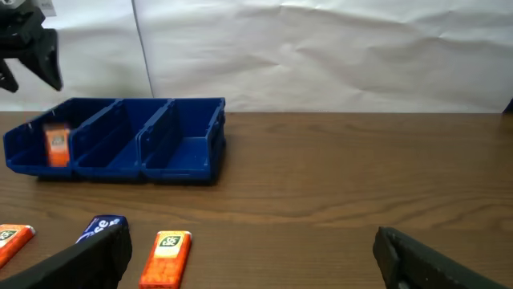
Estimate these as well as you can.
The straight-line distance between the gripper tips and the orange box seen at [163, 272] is 19.7 cm.
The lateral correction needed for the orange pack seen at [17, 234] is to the left.
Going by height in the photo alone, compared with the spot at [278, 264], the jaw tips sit higher.
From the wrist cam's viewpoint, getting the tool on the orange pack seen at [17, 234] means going down.
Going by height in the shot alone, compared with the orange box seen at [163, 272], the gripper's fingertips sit higher.
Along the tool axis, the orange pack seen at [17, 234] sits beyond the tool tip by 13.5 cm.
